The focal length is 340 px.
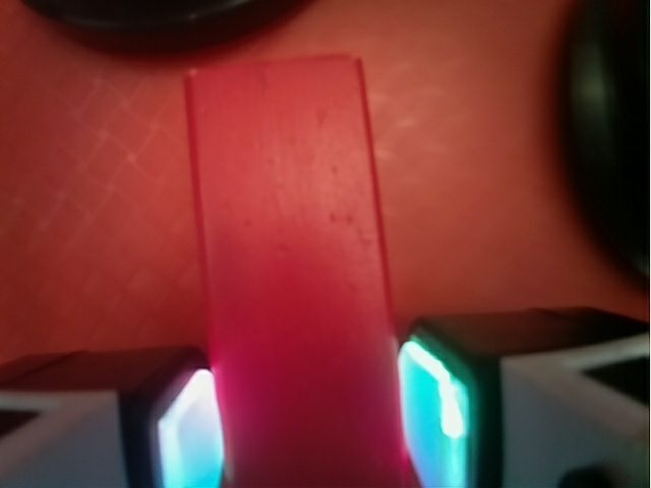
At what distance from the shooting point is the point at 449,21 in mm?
92

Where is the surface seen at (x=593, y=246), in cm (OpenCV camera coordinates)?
(8.1, -0.1, 8.9)

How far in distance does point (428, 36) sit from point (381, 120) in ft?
0.09

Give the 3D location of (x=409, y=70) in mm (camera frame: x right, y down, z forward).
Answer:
(28, -50, 91)

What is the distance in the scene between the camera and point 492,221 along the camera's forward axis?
9.1 cm

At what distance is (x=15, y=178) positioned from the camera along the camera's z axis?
0.09 metres

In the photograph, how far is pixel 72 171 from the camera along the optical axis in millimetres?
91

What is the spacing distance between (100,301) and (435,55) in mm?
117

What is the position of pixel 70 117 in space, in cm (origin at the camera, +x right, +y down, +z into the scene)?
(-6.8, -3.8, 9.1)

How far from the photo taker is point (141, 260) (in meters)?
0.09

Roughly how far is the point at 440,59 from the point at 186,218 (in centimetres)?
8.4

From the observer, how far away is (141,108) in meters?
0.09

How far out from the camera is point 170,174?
91 millimetres

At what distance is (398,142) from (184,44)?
0.07 meters

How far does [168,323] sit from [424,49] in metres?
0.10

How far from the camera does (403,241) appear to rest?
0.09 metres

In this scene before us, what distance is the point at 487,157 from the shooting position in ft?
0.30

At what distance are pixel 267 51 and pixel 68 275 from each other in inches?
3.30
